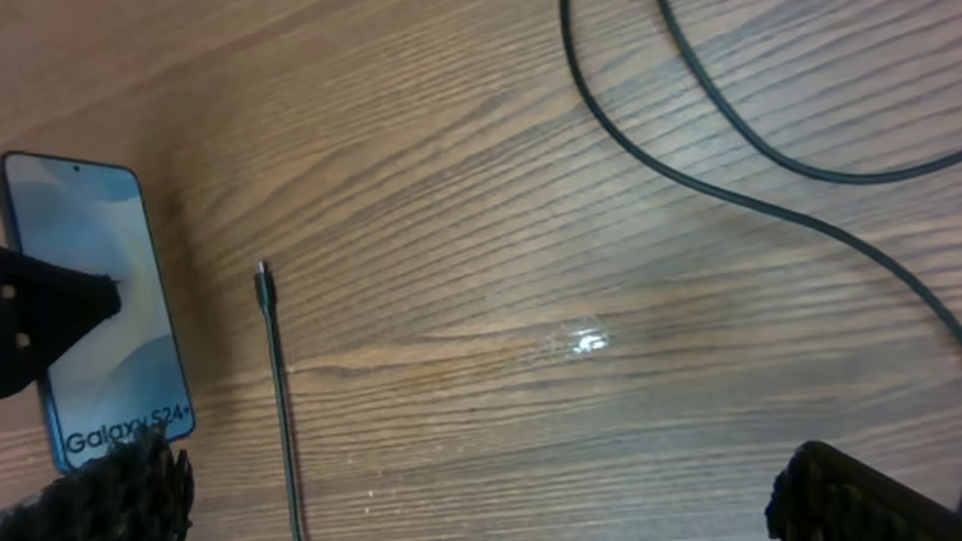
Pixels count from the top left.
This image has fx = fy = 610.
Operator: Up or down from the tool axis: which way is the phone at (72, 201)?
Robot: The gripper should go down.
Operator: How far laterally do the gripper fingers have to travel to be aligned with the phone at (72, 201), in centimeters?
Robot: I'd say 22.3cm to the left.
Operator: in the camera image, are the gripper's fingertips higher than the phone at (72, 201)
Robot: No.
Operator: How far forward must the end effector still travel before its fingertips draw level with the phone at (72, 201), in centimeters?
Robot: Something like 22.2cm.
